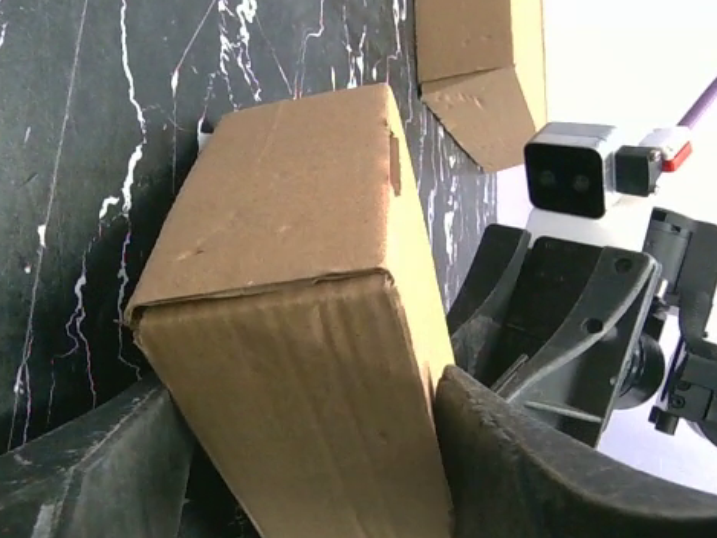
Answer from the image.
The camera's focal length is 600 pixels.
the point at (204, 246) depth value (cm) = 11.5
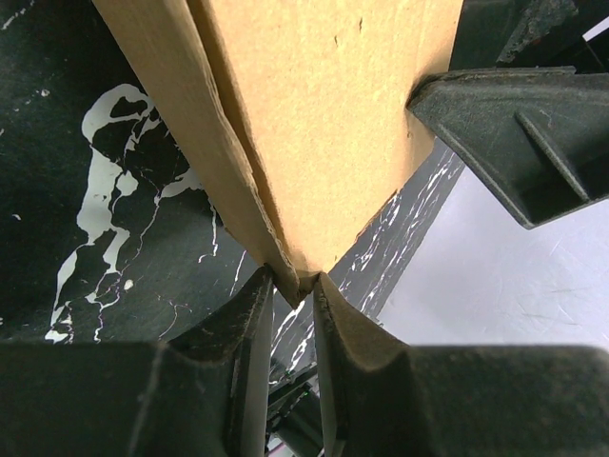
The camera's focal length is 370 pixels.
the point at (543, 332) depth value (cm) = 53.8
